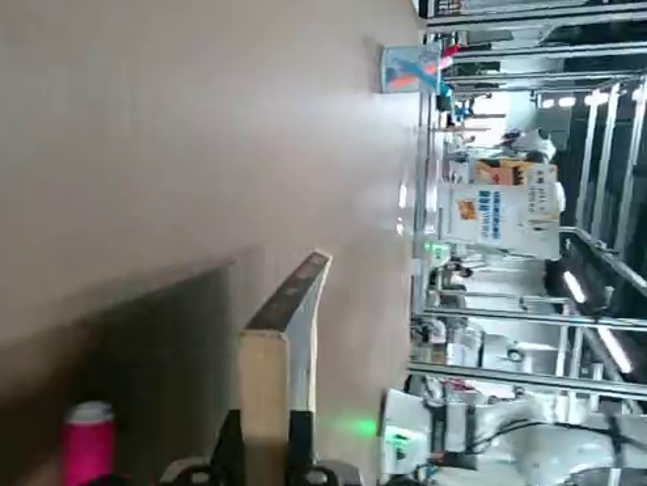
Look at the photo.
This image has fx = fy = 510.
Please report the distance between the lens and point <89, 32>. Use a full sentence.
From the look of it, point <89, 32> is 19.2cm from the camera.
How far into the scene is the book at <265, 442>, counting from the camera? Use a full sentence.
Seen from the camera, the book at <265, 442> lies at a depth of 11.8cm.
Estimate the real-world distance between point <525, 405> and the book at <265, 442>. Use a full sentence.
A string stretched from point <525, 405> to the book at <265, 442> would measure 117.5cm.
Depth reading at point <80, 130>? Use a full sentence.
The camera sees point <80, 130> at a depth of 18.8cm.
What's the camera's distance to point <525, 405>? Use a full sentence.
From the look of it, point <525, 405> is 114.6cm from the camera.
